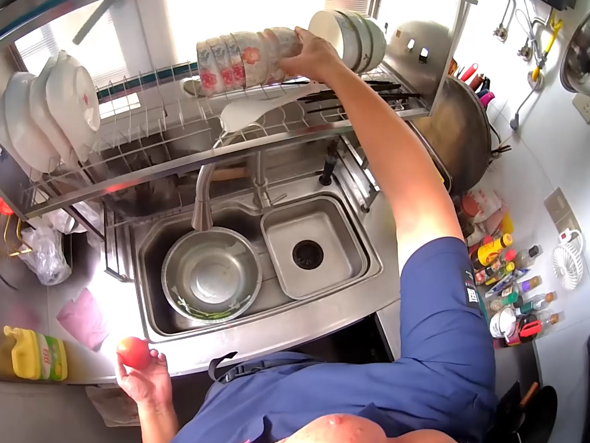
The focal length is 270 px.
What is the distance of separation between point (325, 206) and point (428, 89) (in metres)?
0.585

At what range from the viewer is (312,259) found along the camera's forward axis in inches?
37.35

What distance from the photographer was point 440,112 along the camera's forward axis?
2.286ft

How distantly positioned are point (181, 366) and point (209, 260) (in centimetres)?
41.4

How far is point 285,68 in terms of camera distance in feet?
1.361

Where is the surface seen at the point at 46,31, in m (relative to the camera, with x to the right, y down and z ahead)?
(-0.509, -0.394, 0.272)

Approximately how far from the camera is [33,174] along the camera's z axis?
0.275m

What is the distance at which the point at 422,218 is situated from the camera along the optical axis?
304 millimetres

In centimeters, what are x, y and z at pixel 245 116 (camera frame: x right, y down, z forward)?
(-8.2, -18.1, 43.5)

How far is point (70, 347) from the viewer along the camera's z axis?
1.829ft

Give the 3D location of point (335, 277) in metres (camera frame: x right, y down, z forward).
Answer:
(0.145, 0.196, 0.927)

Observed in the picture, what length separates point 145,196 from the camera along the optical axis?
1.972 feet

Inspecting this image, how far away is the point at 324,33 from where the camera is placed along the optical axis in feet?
1.615

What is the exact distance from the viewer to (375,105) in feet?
1.099

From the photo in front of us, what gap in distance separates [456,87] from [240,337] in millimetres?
909
